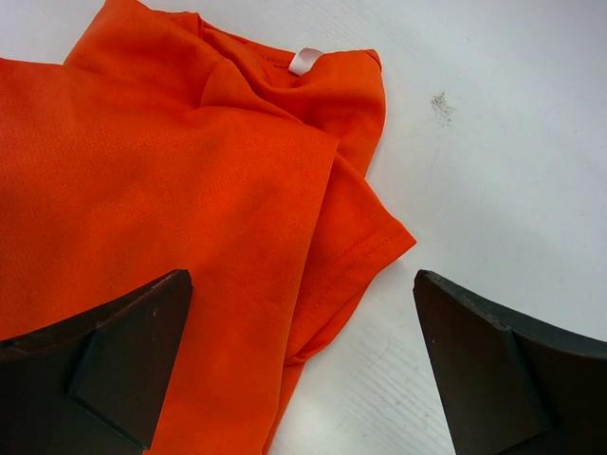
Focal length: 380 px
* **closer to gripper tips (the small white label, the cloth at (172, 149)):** the cloth
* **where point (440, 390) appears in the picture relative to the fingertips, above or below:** below
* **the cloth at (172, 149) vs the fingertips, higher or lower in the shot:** higher
